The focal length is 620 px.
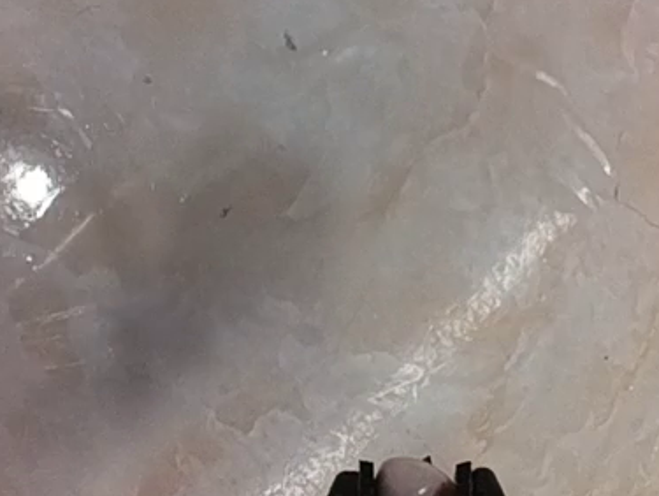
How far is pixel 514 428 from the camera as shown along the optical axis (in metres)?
0.18

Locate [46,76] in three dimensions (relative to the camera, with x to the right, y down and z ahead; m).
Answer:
(-0.068, -0.039, 0.133)

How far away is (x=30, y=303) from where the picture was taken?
0.445 ft

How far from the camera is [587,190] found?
0.596ft

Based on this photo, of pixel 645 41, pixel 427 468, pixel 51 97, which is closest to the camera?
pixel 427 468

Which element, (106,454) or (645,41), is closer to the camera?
(106,454)

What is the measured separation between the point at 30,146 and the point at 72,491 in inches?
3.30

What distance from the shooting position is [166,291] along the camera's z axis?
5.73 inches

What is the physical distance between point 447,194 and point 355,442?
0.235 ft

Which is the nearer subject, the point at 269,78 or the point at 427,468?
the point at 427,468

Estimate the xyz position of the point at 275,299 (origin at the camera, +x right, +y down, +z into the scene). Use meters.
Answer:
(-0.014, 0.013, 0.154)

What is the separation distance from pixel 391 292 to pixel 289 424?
0.143 ft

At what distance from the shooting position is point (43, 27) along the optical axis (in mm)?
132

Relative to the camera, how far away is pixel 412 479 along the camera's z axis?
8.8 centimetres

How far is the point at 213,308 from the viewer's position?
0.489 ft

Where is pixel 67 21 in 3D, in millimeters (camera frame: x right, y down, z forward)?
(-64, -52, 134)

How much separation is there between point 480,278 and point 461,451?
0.168ft

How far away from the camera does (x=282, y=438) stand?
156 millimetres

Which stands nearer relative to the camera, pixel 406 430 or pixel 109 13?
pixel 109 13

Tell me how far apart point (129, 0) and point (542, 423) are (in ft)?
0.55

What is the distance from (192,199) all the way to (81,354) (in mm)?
46

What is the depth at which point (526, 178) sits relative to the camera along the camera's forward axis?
0.17 m

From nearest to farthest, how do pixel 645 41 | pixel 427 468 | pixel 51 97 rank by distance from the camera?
pixel 427 468, pixel 51 97, pixel 645 41
